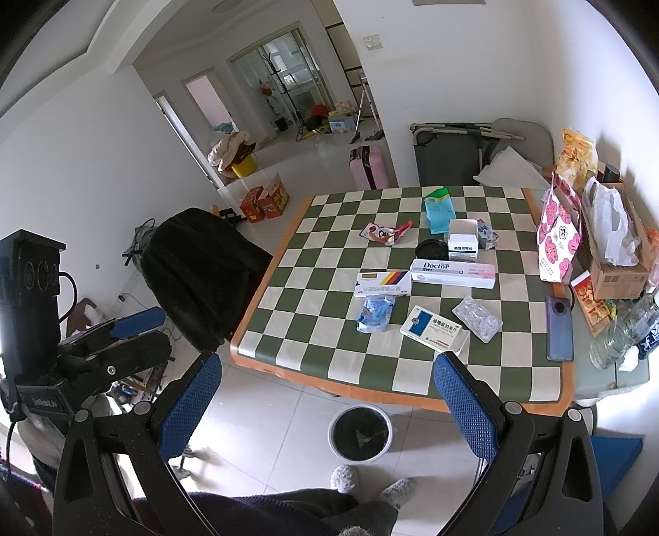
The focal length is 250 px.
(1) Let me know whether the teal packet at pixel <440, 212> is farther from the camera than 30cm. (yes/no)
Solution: Yes.
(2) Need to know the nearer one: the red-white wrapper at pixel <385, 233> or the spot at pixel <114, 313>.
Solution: Looks like the red-white wrapper at pixel <385, 233>.
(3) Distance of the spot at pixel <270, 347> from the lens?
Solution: Roughly 66.6cm from the viewpoint.
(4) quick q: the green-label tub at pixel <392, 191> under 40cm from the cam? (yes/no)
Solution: I can't find the green-label tub in this picture.
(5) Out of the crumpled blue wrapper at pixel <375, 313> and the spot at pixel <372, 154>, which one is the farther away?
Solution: the spot at pixel <372, 154>
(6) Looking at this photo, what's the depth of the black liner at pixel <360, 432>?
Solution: Roughly 97.9cm.
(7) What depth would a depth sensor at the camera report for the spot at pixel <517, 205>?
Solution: 64.0cm from the camera.
